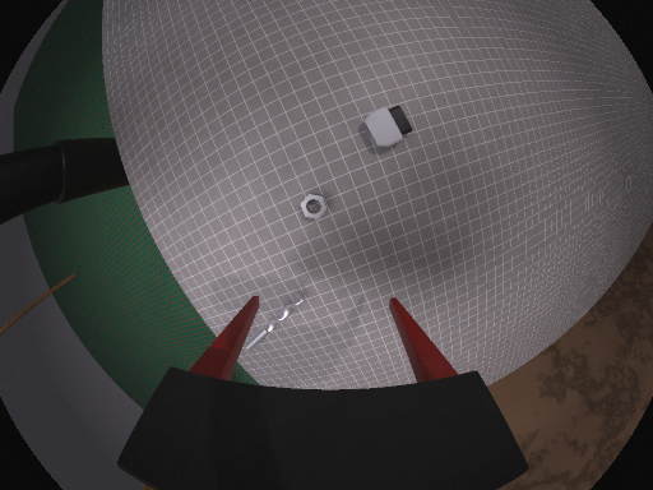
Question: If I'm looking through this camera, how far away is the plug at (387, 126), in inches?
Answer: 5 inches from the camera.

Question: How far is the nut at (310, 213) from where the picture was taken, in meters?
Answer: 0.15 meters from the camera.

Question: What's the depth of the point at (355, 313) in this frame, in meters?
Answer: Approximately 0.19 meters.

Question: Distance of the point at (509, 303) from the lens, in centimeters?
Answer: Its depth is about 19 centimeters.

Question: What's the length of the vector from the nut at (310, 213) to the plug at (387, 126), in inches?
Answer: The distance is about 3 inches.

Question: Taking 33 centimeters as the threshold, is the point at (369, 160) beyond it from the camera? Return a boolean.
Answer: false

